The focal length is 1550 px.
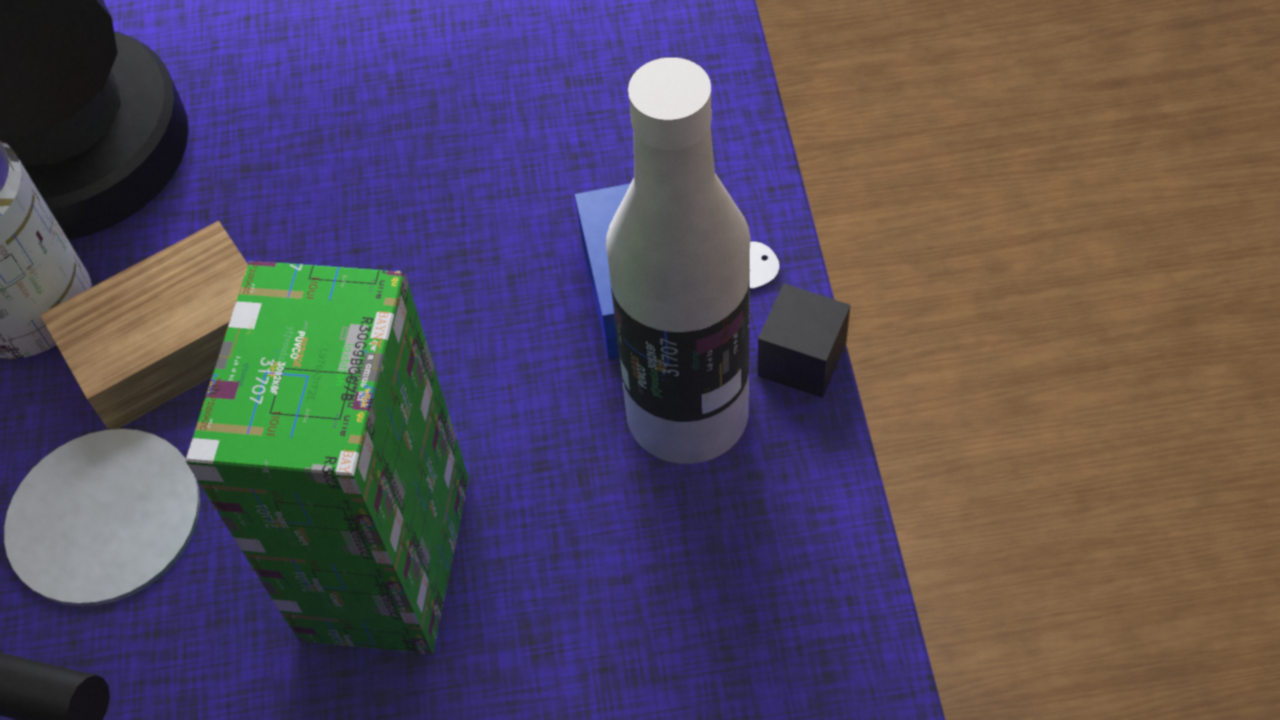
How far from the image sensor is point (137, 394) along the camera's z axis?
761 mm

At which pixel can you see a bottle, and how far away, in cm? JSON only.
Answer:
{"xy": [680, 275], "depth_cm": 61.9}

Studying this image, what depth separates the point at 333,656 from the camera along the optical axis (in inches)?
27.57

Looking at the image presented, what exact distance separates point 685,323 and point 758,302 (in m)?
0.156

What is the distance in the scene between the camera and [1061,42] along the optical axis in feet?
6.979

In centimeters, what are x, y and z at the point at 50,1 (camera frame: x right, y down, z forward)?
(-27.6, -16.8, 72.5)

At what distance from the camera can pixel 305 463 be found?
557 millimetres

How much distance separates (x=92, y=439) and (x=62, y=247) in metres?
0.098

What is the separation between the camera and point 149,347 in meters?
0.757

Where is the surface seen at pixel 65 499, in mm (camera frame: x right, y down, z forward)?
(-277, 67, 747)

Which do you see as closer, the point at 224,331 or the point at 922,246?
the point at 224,331

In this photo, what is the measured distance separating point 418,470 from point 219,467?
10.4 centimetres

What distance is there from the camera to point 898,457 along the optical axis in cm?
179.7

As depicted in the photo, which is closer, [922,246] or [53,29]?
[53,29]

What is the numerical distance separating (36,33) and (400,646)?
0.337 meters

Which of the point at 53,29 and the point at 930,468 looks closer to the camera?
the point at 53,29

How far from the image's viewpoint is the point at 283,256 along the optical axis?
0.823 metres

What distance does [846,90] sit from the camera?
6.895 ft
